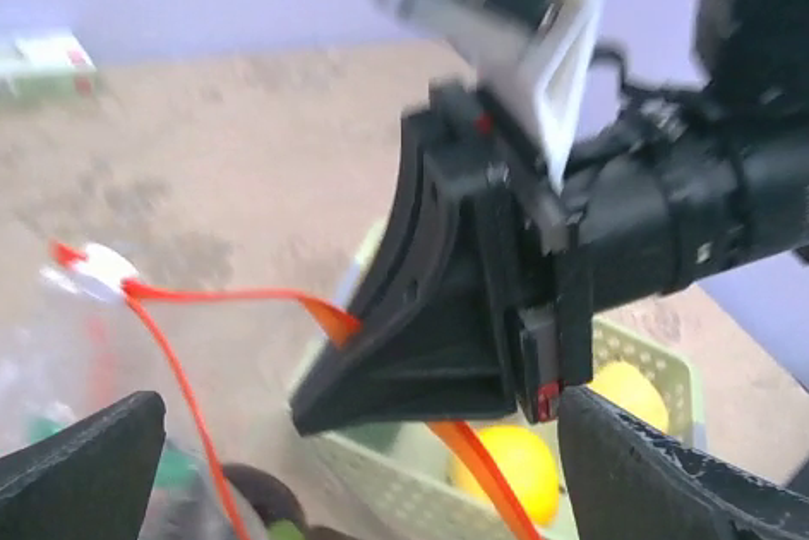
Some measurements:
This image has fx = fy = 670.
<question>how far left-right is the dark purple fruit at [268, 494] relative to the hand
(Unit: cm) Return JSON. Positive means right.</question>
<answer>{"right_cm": -4}</answer>
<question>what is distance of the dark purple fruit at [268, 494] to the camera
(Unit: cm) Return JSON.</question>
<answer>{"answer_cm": 27}</answer>
